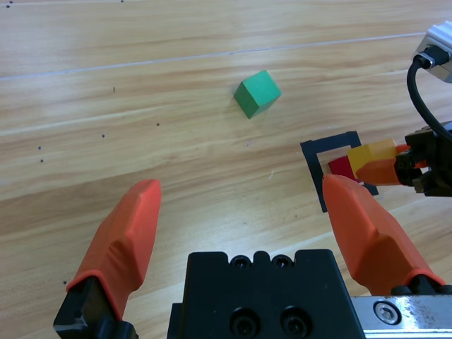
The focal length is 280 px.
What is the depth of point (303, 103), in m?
0.415
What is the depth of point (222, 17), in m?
0.414
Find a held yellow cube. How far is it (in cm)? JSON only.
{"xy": [373, 155], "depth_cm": 32.9}
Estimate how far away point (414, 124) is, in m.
0.461
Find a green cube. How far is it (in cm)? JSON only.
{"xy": [258, 94], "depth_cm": 35.3}
